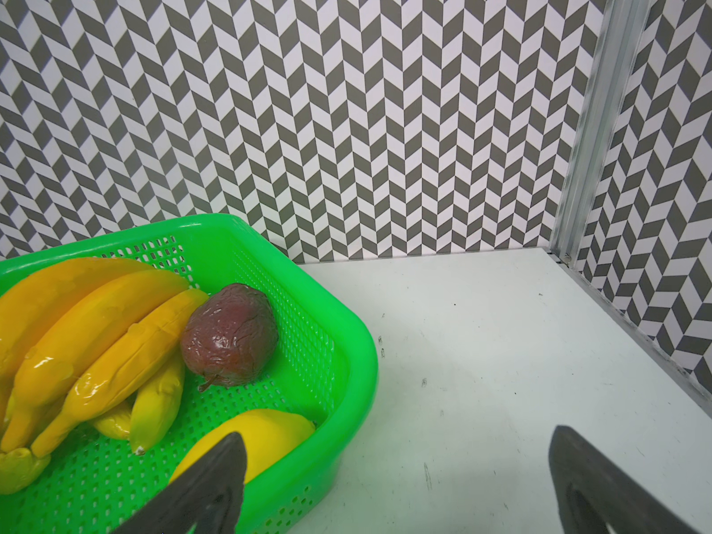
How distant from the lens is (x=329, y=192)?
1.487ft

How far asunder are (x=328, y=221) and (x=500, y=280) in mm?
263

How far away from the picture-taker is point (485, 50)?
0.361 metres

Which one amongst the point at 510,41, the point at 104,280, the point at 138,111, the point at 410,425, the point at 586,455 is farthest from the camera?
the point at 138,111

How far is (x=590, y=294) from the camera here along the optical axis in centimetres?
34.5

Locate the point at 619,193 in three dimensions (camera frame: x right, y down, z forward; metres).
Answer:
(0.333, -0.088, 0.346)

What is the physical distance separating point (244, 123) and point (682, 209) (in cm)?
51.3

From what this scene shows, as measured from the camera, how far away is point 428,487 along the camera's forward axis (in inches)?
7.45

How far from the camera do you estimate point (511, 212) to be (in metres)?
0.445

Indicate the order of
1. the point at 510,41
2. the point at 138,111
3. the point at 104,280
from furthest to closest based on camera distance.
the point at 138,111 → the point at 510,41 → the point at 104,280

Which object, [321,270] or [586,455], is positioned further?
[321,270]

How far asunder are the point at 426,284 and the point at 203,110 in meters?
0.363

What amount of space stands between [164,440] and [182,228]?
0.727 ft

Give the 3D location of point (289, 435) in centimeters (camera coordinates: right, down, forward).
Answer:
(-3.9, 9.5, 17.9)

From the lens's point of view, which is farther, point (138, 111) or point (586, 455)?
point (138, 111)

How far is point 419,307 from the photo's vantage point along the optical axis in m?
0.347

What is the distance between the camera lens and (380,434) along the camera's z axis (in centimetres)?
22.5

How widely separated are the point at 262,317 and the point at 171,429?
0.108m

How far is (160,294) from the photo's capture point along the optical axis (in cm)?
28.6

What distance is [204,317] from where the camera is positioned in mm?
245

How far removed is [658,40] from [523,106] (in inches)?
5.25

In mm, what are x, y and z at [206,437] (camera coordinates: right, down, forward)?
(-85, 92, 177)

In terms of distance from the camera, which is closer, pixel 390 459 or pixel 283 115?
pixel 390 459
